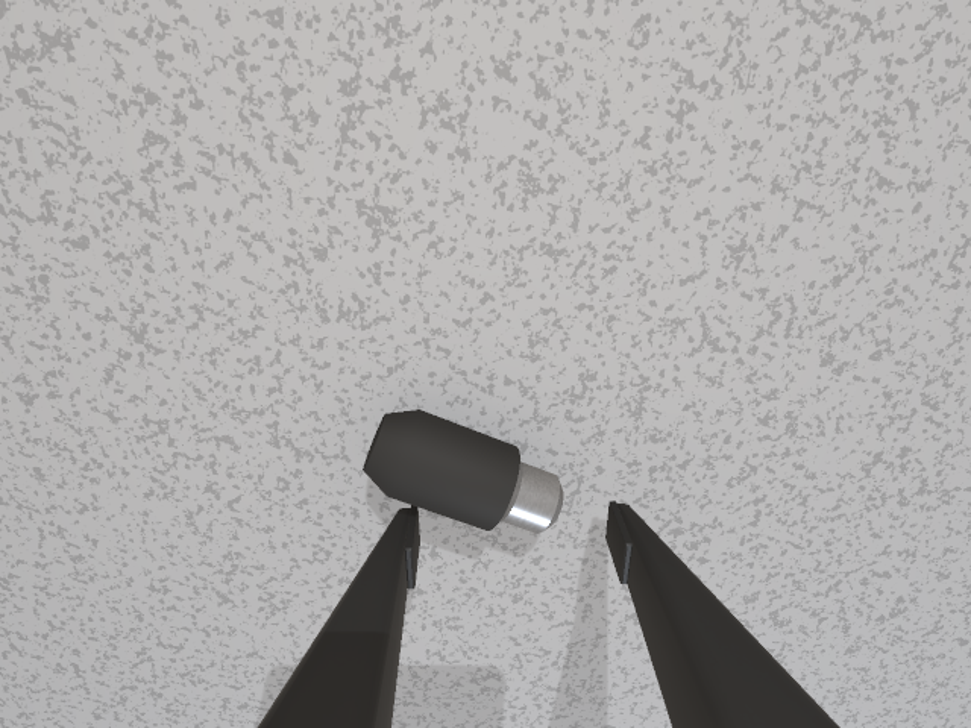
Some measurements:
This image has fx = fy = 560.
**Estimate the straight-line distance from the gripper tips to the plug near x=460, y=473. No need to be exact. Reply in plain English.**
The separation between the fingertips and the plug near x=460, y=473 measures 3 cm.

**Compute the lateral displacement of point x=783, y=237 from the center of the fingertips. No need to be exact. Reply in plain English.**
In the left-right direction, point x=783, y=237 is displaced from the claw by 6 cm to the right.

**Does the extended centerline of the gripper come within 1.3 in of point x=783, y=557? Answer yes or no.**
no

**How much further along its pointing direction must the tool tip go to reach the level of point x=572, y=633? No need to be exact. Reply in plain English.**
Along where the gripper points, the separation between its tips and point x=572, y=633 is 1 cm.

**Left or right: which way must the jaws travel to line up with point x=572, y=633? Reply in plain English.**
To grasp point x=572, y=633, the jaws have to slide right.

